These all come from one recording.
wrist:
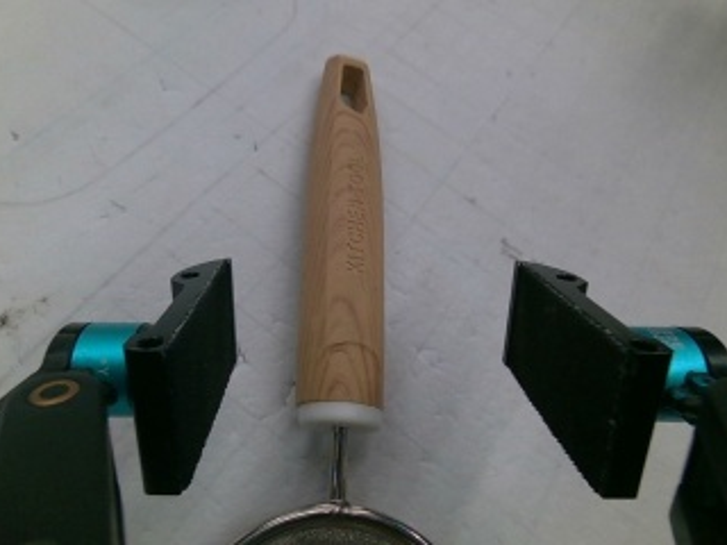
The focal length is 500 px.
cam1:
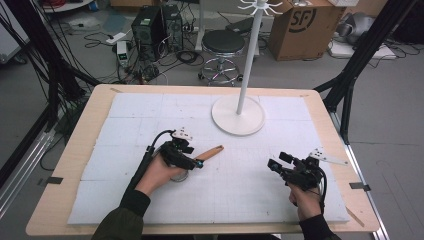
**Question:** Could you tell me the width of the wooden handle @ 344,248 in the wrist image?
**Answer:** 2.2 centimetres

